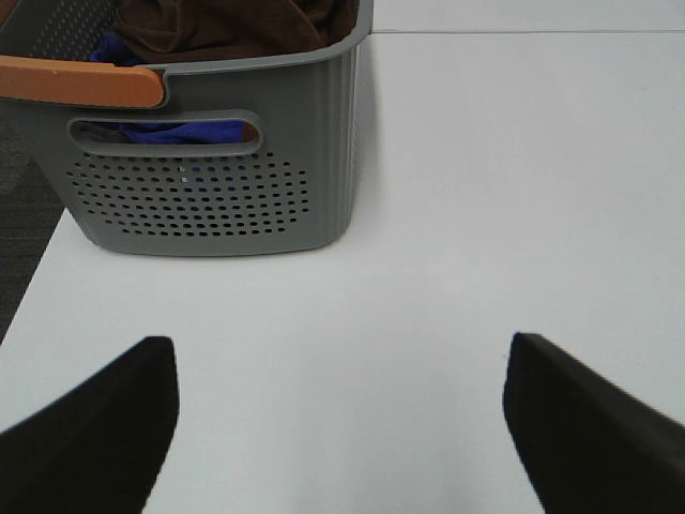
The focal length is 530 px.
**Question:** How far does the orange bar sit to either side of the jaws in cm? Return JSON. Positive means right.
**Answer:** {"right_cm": -14.3}

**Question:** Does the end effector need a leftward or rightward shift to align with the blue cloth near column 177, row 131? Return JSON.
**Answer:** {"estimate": "left"}

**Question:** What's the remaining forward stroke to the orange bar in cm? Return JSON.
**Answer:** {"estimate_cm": 21.2}

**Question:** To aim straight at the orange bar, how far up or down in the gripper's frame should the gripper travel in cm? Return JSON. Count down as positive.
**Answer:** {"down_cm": -4.6}

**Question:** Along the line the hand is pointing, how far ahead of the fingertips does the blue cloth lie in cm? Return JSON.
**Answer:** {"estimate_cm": 33.7}

